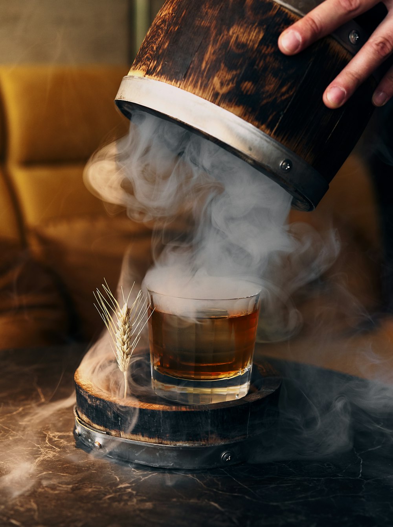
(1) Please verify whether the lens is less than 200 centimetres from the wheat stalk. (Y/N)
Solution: Y
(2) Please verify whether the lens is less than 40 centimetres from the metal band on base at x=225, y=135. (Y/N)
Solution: N
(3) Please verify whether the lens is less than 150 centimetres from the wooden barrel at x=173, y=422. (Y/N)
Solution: Y
